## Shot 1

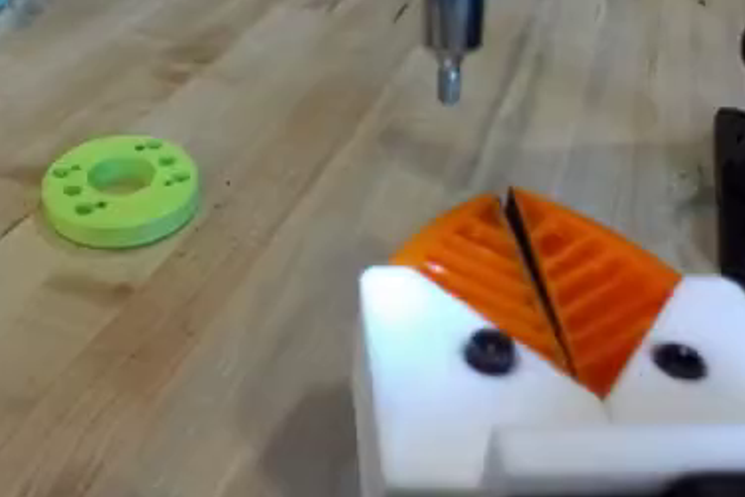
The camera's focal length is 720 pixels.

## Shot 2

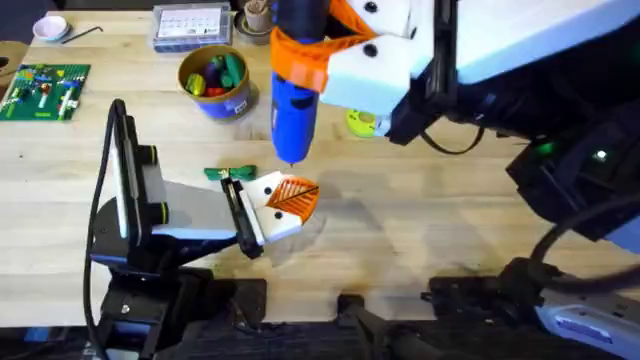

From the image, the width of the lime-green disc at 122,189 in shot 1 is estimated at nine centimetres.
